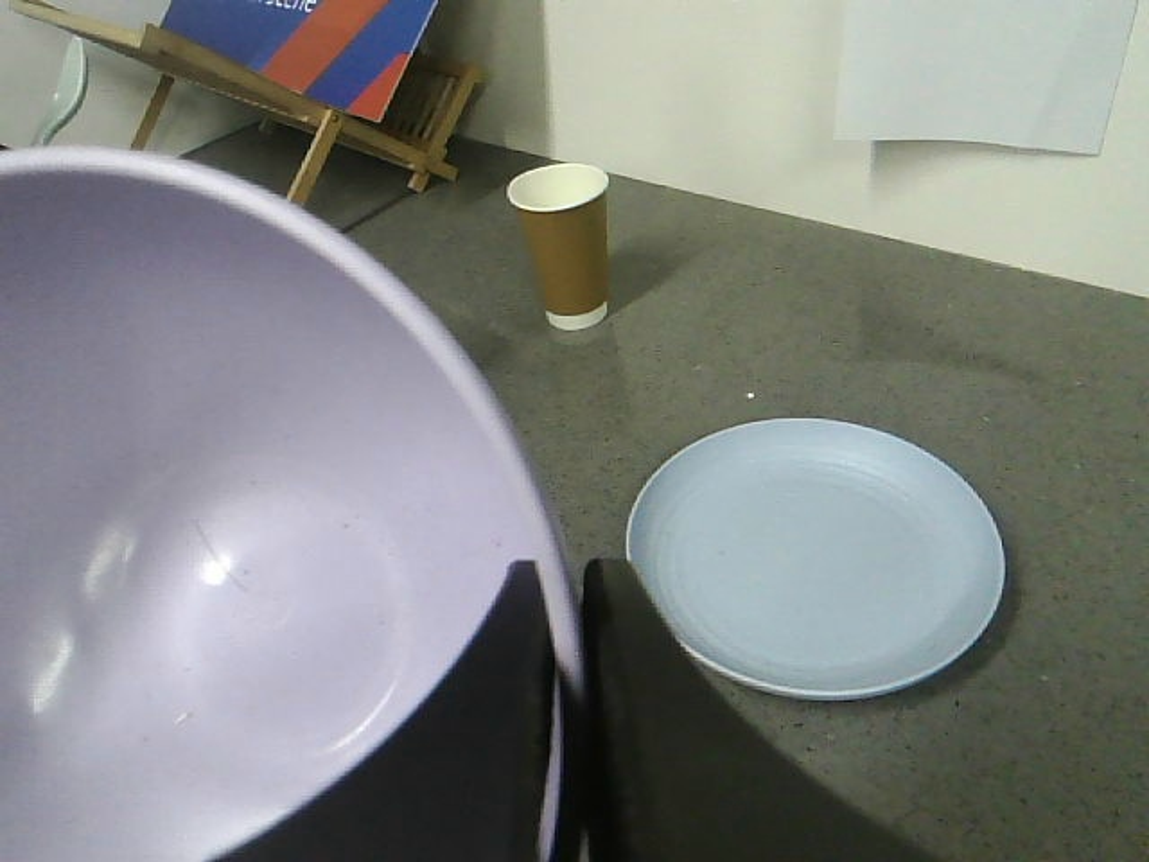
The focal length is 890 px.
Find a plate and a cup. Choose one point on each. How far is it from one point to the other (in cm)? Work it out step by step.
Plate: pixel (823, 564), depth: about 55.0 cm
Cup: pixel (568, 207), depth: about 72.2 cm
Gap across the image: about 30.3 cm
Depth gap = 72.2 - 55.0 = 17.2 cm
Straight-line distance = sqrt(gap across the image^2 + depth gap^2) = sqrt(30.3^2 + 17.2^2) = 34.8 cm
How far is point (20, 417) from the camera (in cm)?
14.5
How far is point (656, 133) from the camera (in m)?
0.991
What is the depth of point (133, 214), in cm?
12.0
